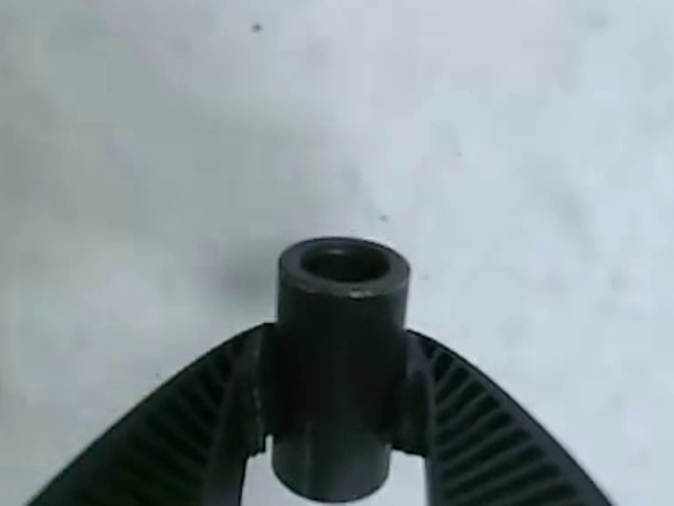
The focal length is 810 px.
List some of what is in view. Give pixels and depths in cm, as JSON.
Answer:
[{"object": "upright sleeve", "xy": [339, 365], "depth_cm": 11.3}]

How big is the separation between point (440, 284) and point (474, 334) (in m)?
0.012

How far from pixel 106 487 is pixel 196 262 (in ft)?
0.204

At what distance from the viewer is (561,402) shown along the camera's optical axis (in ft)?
0.519

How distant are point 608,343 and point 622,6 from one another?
62 mm

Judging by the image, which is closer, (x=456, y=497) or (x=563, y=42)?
(x=456, y=497)

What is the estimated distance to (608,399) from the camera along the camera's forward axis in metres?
0.157

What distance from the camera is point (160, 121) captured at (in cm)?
14.0

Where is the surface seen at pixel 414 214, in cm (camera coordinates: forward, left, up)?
(14.4, -1.4, 0.7)

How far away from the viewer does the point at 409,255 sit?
0.147 m

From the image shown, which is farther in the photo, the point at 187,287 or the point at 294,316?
the point at 187,287

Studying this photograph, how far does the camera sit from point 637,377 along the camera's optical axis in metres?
0.155

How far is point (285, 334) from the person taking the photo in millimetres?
116

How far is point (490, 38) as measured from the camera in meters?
0.131

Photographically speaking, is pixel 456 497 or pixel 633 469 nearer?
pixel 456 497

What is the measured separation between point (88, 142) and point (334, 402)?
0.213 feet

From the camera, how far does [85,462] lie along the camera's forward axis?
3.81 inches

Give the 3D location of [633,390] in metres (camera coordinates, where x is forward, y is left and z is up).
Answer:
(0.156, -0.057, -0.027)
